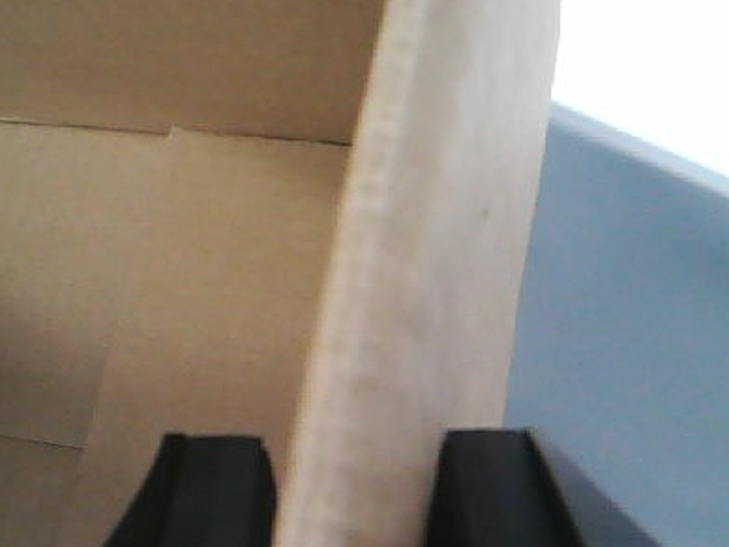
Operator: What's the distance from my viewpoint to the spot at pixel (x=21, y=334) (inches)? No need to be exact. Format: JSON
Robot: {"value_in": 14}
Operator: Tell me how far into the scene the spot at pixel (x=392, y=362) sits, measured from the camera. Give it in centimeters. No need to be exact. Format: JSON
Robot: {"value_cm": 9}
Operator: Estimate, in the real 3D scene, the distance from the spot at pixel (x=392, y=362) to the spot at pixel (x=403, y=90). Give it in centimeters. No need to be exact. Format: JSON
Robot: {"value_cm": 3}
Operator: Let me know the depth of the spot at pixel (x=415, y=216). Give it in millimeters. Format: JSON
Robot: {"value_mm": 95}
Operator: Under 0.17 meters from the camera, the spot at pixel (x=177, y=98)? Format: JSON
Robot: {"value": false}
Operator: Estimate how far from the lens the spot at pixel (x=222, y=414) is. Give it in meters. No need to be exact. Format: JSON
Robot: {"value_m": 0.34}
